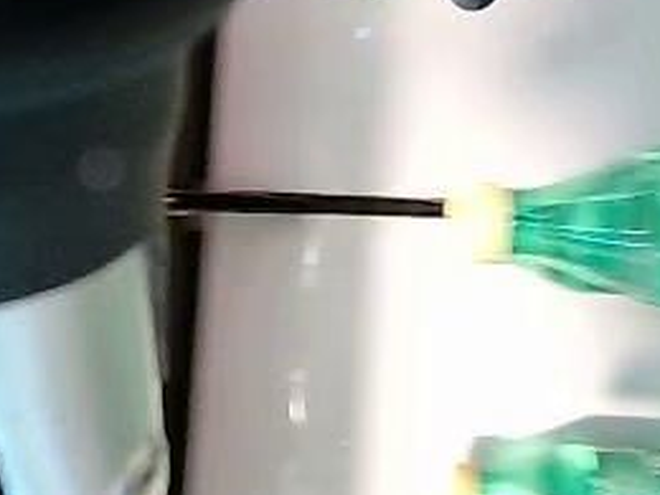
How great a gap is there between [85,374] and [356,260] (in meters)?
0.396

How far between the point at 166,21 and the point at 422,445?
0.424 metres

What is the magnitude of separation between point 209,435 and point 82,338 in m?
0.420

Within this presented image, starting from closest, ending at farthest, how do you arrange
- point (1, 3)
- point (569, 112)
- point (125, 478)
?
point (1, 3), point (125, 478), point (569, 112)

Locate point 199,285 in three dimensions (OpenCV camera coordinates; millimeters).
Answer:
(-78, 22, 485)

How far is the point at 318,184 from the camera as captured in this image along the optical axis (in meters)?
0.475

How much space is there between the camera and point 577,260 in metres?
0.252

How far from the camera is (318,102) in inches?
18.72

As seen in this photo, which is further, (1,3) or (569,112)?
(569,112)

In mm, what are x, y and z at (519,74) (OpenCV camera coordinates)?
(110, -101, 456)

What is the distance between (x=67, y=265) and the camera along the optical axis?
6.8 centimetres

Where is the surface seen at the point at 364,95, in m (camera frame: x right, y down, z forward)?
(0.021, -0.091, 0.471)

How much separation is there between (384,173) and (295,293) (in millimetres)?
87

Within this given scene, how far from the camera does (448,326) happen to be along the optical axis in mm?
459

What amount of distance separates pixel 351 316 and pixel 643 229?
245mm

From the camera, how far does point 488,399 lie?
1.485 ft

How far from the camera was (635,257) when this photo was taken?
0.805 ft

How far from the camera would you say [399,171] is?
46.6cm

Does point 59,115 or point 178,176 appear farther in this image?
point 178,176

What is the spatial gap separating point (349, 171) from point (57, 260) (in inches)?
16.06

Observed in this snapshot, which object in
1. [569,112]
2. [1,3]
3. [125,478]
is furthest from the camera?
[569,112]

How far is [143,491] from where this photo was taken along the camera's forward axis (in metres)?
0.088
